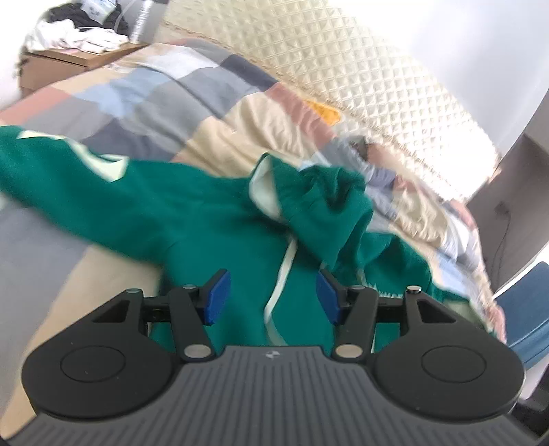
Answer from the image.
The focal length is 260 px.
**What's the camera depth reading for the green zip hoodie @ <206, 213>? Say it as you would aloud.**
thirty-eight centimetres

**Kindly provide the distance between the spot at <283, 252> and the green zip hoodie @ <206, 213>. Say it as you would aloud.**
fourteen centimetres

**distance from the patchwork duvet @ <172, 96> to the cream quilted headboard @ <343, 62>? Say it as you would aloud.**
sixty-six centimetres

